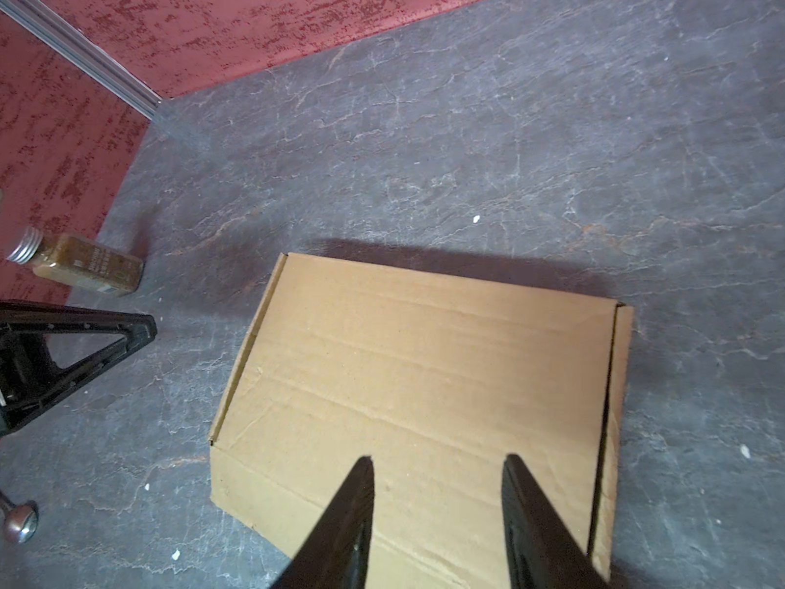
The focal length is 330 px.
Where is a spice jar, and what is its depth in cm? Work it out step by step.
Pixel: (82, 263)
Opposite edges: (70, 286), (81, 237)
Size in pixels = √((81 - 70)² + (286 - 237)²) = 50 px
True size ≈ 6.0 cm
Distance = focal length · true size / size in pixels = 330 · 6.0 / 50 = 39.6 cm
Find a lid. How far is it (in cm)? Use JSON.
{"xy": [415, 367], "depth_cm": 22.4}
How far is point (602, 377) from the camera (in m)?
0.184
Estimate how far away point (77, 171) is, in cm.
58.2
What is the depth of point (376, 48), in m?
0.444
